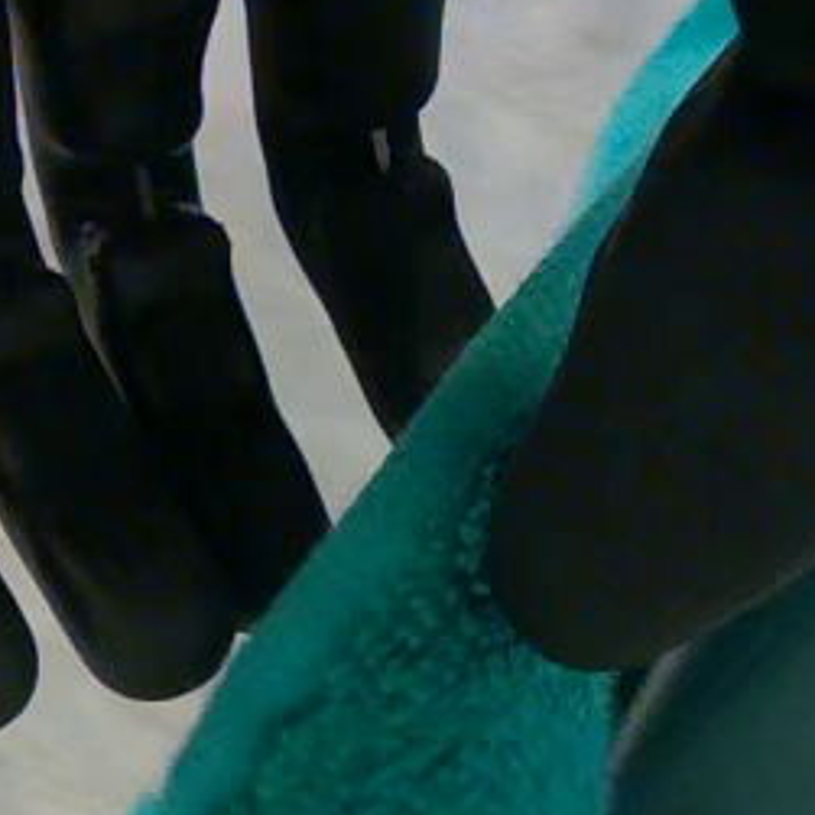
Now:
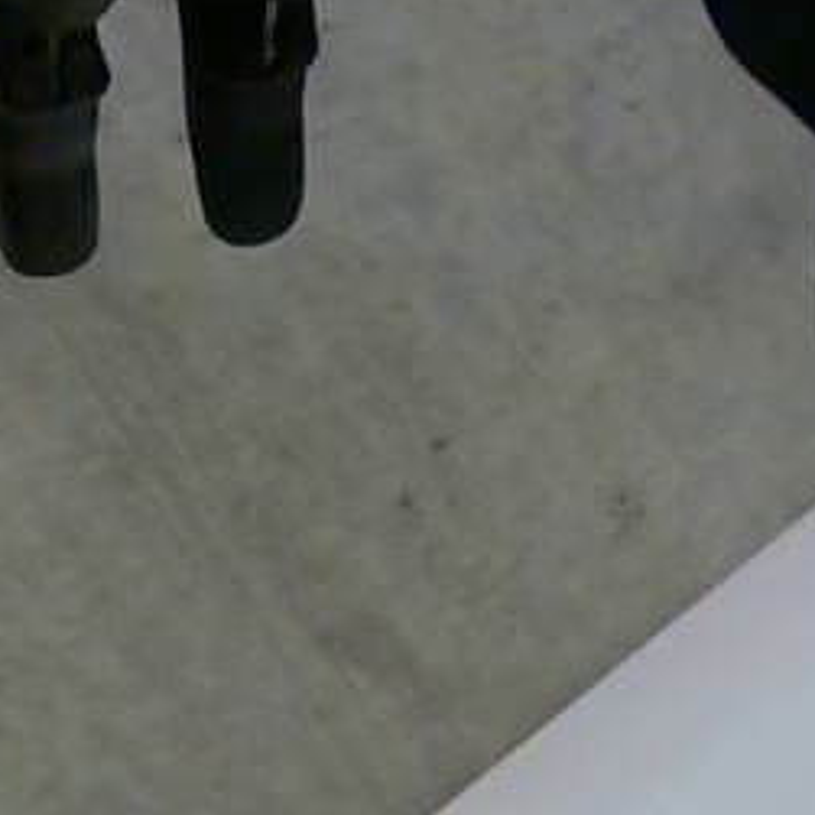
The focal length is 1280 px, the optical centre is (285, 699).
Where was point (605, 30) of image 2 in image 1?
out of view
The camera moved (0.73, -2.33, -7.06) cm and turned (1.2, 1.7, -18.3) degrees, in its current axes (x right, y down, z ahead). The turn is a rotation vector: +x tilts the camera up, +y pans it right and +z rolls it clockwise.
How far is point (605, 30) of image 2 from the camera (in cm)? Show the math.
Same point in image 1: out of view, so can't triangulate
Depth ≈ 75.2 cm
